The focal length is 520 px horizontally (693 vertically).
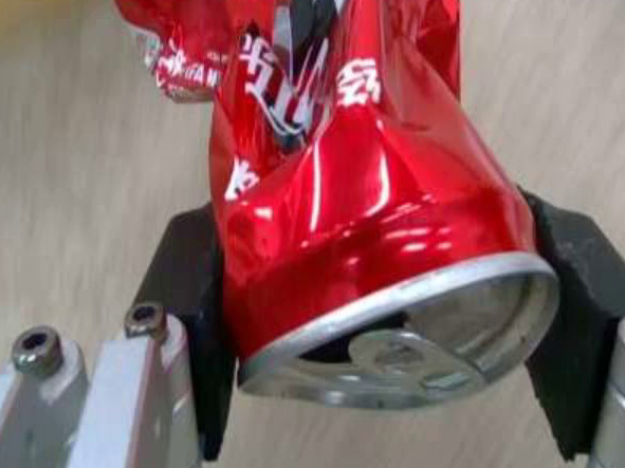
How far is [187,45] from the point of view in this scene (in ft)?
0.407

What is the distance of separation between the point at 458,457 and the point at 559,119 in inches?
4.51

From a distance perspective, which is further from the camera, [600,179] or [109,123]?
[109,123]

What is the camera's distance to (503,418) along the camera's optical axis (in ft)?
0.552

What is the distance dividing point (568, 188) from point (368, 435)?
4.19 inches

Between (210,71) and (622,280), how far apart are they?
0.309 ft

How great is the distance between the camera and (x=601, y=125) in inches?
8.16

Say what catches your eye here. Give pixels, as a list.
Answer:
- crushed red can [346, 150]

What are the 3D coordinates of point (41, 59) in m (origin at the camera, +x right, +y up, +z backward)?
(-0.132, 0.064, -0.252)

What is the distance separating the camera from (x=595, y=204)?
0.194 metres

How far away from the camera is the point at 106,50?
9.88 inches

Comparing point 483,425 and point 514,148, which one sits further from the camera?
point 514,148

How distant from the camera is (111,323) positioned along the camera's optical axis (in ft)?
0.642

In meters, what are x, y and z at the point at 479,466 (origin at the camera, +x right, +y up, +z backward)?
(0.053, -0.055, -0.164)

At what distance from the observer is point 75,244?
210 mm

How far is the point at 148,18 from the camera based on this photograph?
124 millimetres

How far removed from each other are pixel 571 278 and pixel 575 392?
16 mm

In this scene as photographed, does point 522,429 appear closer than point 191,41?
No
